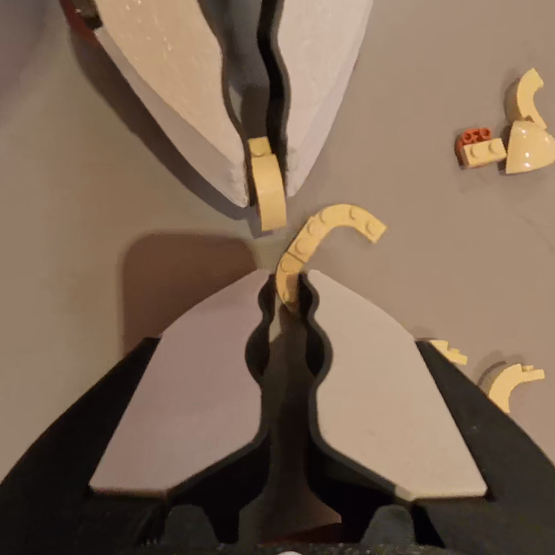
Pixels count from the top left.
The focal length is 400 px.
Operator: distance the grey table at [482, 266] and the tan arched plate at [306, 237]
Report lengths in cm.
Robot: 7.0 centimeters.
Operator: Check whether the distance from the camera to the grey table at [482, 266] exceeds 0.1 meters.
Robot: Yes.
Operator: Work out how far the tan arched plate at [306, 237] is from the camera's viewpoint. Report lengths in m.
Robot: 0.151 meters.
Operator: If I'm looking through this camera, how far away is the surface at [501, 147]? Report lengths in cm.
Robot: 15.6 centimeters.
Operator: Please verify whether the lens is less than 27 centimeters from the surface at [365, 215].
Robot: Yes.
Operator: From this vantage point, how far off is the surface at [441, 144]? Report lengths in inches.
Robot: 6.4 inches.
